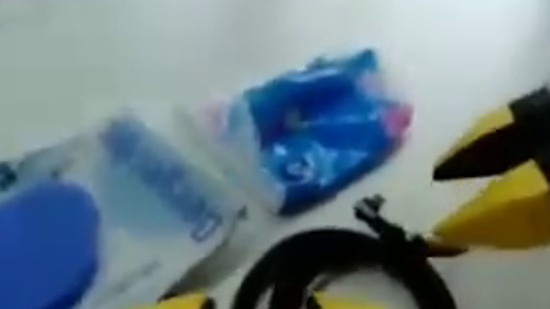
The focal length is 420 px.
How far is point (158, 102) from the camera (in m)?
0.291
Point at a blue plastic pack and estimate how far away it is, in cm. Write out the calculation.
Pixel: (301, 134)
Opposite edges: (283, 75), (332, 195)
Span in pixels = √((332 − 283)² + (195 − 75)²) = 130 px
Actual span ≈ 7.6 cm
Distance from the camera = focal length × actual span / span in pixels = 420 × 7.6 / 130 = 24.6 cm
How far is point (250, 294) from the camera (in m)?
0.173
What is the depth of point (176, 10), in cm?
42.8
